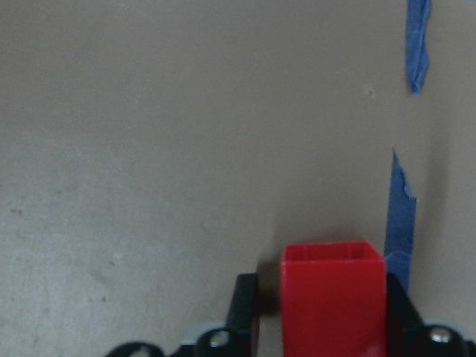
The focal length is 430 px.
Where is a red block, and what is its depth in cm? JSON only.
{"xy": [332, 283], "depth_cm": 12.9}
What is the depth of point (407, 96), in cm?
16.0
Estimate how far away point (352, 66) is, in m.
0.162
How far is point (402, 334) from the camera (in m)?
0.120
